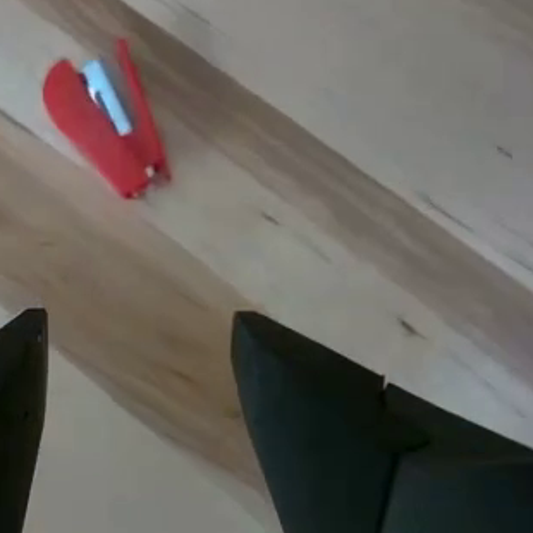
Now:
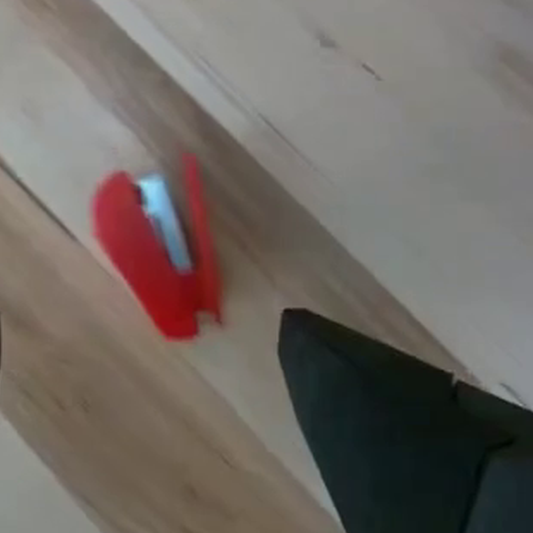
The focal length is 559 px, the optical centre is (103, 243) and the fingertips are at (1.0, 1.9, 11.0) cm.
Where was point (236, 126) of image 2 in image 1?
[161, 17]
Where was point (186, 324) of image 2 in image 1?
[138, 181]
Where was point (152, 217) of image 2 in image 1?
[95, 95]
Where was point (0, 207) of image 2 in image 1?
out of view
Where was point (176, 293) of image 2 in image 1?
[125, 152]
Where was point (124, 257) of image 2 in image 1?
[77, 133]
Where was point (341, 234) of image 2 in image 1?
[265, 94]
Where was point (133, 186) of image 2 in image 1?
[75, 71]
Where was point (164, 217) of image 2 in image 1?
[104, 92]
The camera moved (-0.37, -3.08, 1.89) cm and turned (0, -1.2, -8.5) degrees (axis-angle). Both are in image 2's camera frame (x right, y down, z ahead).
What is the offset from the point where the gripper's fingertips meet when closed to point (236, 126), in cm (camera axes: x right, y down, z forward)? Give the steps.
In image 1: (161, 17)
Lens distortion: small
Without the rotation = (161, 17) rotated by (0, 1.2, 8.5) degrees = (206, 28)
Disparity in y = 28 - 126 = -98 px
Pixels from centre = 28 - 243 = -215 px
Depth = (focal length · move down - pixels from centre · move ahead) / disparity = (559 · (-3.08) - (-215) · 1.89) / (-98) = (-1721.72 - (-406.35)) / (-98) = -1315.37 / (-98) = 13.4 cm
Right of the camera = (x - centre x) · depth / focal length = (236 - 103) · 13.4 / 559 = 3.2 cm
Down from the camera = (y - centre y) · depth / focal length = (126 - 243) · 13.4 / 559 = -2.8 cm
Offset = (right, down, depth) - fingertips = (3.2, -2.8, 13.4) - (1.0, 1.9, 11.0) = (2.2, -4.7, 2.4) cm
Between the fingers? no
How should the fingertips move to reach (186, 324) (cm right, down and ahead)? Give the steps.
In image 1: (138, 181)
Lens distortion: small
Without the rotation = (138, 181) rotated by (0, 1.2, 8.5) degrees = (159, 188)
Disparity in y = 188 - 324 = -136 px
Pixels from centre = 188 - 243 = -55 px
Depth = (focal length · move down - pixels from centre · move ahead) / disparity = (559 · (-3.08) - (-55) · 1.89) / (-136) = (-1721.72 - (-103.95)) / (-136) = -1617.77 / (-136) = 11.9 cm
Right of the camera = (x - centre x) · depth / focal length = (186 - 103) · 11.9 / 559 = 1.8 cm
Down from the camera = (y - centre y) · depth / focal length = (324 - 243) · 11.9 / 559 = 1.7 cm
Offset = (right, down, depth) - fingertips = (1.8, 1.7, 11.9) - (1.0, 1.9, 11.0) = (0.8, -0.2, 0.9) cm
Between the fingers? maybe
